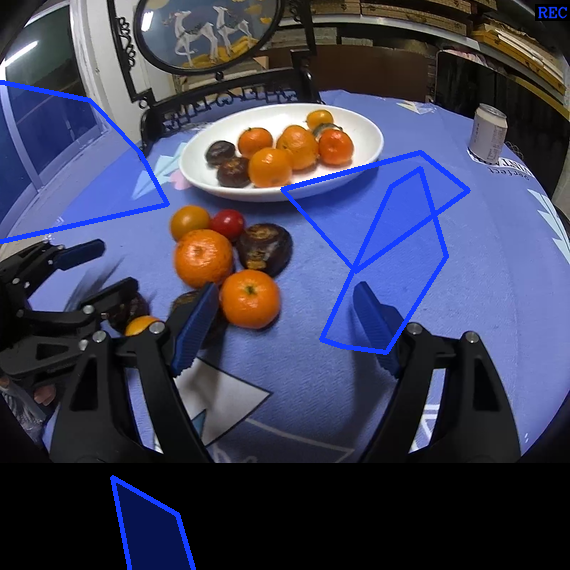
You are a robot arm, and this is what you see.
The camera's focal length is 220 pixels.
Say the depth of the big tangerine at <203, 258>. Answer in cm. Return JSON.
{"value_cm": 13.7}
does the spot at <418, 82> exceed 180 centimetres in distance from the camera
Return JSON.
{"value": false}
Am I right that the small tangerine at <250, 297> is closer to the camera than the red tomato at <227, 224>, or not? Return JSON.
{"value": true}
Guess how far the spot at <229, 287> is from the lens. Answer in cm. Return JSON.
{"value_cm": 12.5}
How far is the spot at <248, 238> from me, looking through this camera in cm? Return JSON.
{"value_cm": 15.8}
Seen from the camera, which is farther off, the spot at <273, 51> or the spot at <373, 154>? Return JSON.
{"value": "spot at <273, 51>"}
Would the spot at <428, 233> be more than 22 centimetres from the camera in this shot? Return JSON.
{"value": false}
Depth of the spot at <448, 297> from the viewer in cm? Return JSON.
{"value_cm": 12.2}
